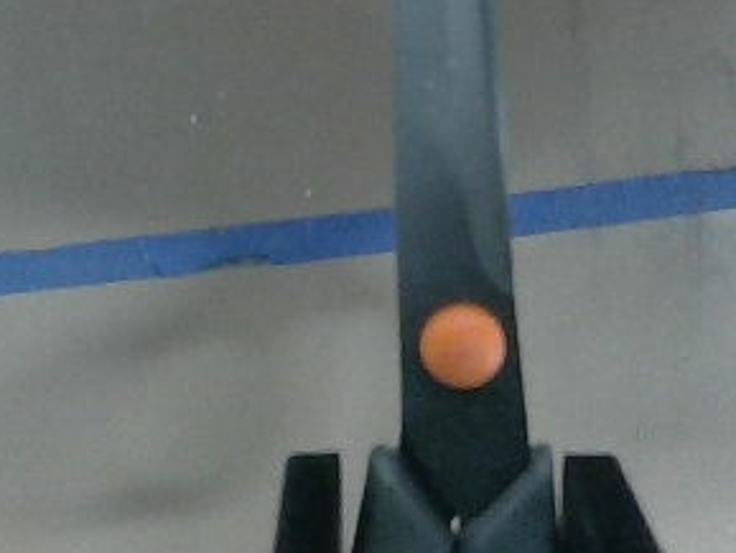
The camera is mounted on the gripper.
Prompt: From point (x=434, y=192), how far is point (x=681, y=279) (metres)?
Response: Estimated: 0.136 metres.

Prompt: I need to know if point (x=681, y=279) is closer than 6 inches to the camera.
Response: No

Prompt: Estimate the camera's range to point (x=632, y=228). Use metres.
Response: About 0.261 metres from the camera.

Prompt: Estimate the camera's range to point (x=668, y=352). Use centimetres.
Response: Depth: 26.9 centimetres.

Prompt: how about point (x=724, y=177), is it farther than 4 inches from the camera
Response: Yes

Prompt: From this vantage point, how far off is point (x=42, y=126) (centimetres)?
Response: I'd say 25.2 centimetres.

